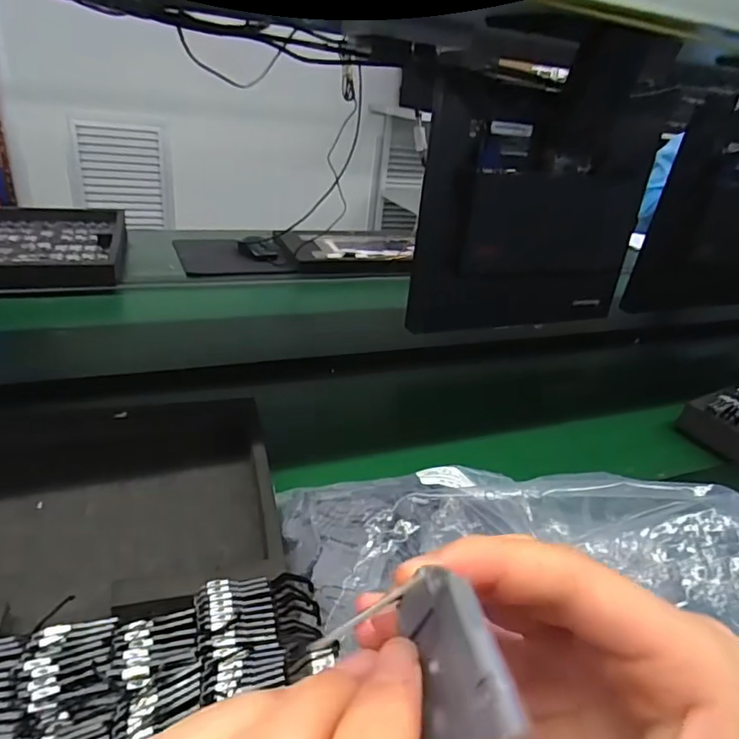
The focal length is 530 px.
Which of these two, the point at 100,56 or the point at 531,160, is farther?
the point at 100,56

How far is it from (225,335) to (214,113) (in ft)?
6.33

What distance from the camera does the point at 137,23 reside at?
2.23 m

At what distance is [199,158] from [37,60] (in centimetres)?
72.4

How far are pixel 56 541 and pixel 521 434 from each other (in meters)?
0.49

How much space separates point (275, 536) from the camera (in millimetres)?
414

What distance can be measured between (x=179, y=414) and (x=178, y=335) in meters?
0.40

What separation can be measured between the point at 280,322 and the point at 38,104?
7.001 feet

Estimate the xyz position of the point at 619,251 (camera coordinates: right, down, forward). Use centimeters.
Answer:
(38.7, -18.2, 82.5)

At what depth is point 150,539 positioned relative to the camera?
1.396 ft

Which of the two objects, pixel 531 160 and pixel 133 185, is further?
pixel 133 185

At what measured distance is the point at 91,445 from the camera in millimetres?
615

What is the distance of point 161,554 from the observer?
413 mm

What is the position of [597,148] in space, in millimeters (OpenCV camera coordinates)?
(292, -283, 682)

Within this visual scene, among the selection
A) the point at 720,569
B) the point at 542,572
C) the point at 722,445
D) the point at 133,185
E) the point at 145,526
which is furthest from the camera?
the point at 133,185

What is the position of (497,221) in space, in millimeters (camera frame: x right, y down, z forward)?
(165, -191, 689)

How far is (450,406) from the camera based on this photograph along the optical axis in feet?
2.74

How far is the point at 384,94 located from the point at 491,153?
2.28 metres

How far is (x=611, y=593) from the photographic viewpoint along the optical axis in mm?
117

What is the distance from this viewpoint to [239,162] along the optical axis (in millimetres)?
2673

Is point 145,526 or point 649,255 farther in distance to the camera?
point 649,255

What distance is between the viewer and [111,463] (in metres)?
0.62

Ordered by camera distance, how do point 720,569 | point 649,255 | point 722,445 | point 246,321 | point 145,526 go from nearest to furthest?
1. point 720,569
2. point 145,526
3. point 722,445
4. point 649,255
5. point 246,321
